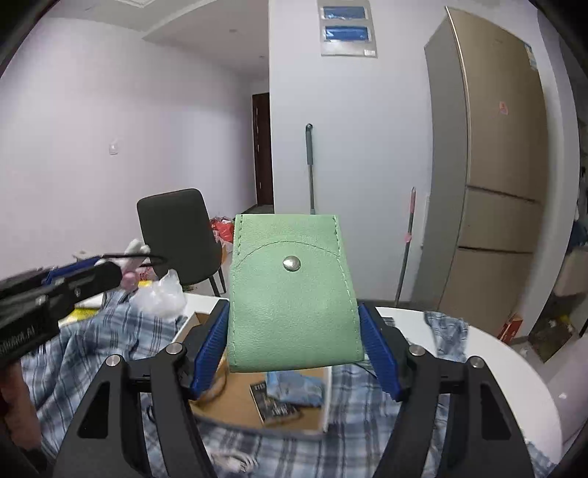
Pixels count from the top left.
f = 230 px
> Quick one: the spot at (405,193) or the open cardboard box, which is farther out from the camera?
the spot at (405,193)
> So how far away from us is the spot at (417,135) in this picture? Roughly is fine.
roughly 102 centimeters
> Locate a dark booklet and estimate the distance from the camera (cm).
(275,405), 23 centimeters
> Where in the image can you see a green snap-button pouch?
(291,290)
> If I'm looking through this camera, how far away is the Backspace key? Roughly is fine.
I can't find the Backspace key in this picture.
